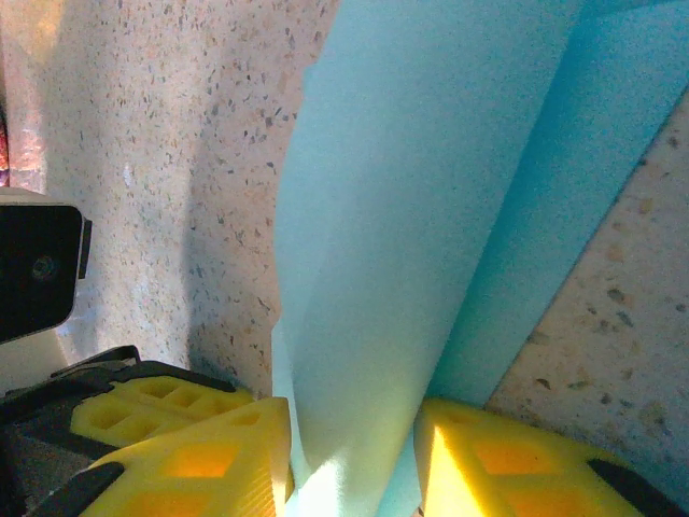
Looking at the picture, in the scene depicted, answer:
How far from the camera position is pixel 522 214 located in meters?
0.072

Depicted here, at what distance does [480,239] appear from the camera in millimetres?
77

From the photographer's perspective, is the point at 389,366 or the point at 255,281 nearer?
the point at 389,366

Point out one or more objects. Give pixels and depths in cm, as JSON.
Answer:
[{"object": "paper", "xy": [409, 215], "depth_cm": 8.3}]

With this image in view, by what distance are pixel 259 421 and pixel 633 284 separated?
0.067 m

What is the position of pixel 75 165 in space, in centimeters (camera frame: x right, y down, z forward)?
(-15.8, -5.7, 24.4)

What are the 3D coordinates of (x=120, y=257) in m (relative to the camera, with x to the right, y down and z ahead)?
(-0.116, -0.003, 0.215)

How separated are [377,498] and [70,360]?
12.39 inches

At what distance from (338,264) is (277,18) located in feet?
0.219

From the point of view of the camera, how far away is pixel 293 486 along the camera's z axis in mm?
117

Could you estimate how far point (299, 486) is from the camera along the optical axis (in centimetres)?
11.3

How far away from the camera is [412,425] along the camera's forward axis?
0.091m

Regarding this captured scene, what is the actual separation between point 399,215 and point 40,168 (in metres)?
0.324

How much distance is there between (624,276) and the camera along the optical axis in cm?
6.4

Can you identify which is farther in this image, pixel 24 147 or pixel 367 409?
pixel 24 147

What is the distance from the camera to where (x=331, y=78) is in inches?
3.76

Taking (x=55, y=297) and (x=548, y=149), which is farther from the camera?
(x=55, y=297)

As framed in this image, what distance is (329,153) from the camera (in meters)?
0.098
